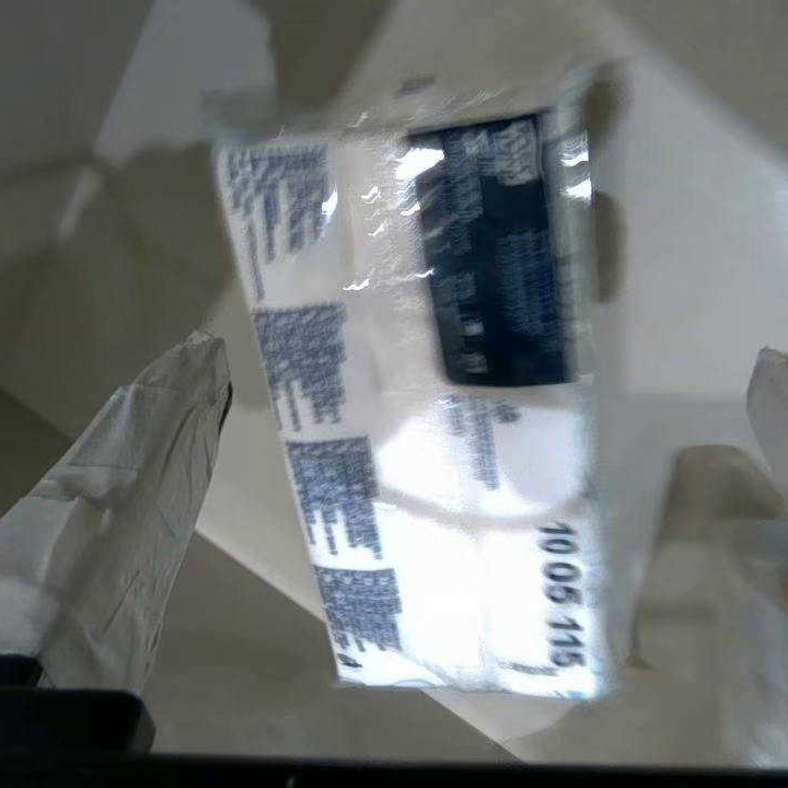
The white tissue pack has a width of 9.3 cm.
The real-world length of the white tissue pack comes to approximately 18.8 cm.
